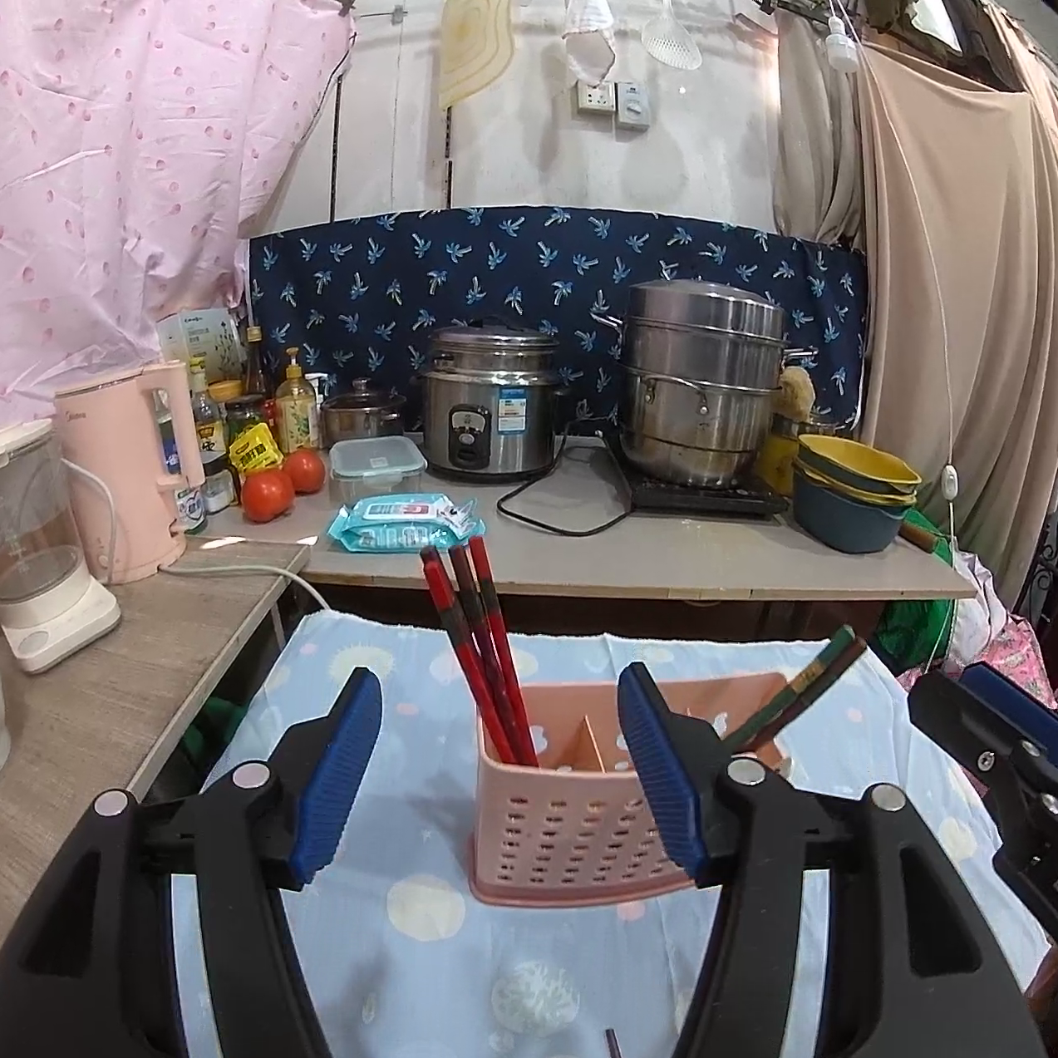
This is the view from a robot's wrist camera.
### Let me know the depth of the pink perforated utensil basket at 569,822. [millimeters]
It's roughly 227 mm from the lens.

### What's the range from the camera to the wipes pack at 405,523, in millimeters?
Its depth is about 651 mm.

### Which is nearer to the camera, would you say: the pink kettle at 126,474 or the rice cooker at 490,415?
The pink kettle is in front.

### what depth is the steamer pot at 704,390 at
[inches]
Looks like 27.5 in.

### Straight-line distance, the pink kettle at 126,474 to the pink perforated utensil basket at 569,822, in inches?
I'd say 22.2 in.

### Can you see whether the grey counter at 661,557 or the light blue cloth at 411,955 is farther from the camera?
The more distant is the grey counter.

